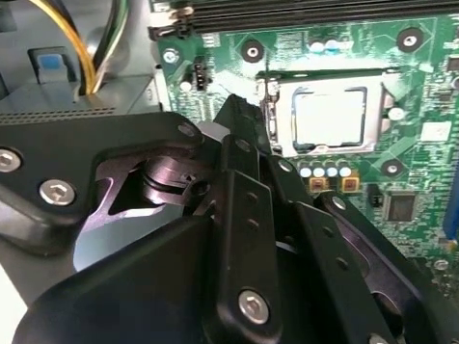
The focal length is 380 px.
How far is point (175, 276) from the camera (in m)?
0.071
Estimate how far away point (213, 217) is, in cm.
9.1
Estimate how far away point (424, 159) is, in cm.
21.6
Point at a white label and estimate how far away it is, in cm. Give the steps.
Location: (434, 131)
Endpoints: (421, 131), (449, 131)
Size in the image = 449 - 421 = 28 px
Real size ≈ 1.4 cm
Distance from the camera = focal length * real size / size in the image = 380 * 1.4 / 28 = 19.0 cm
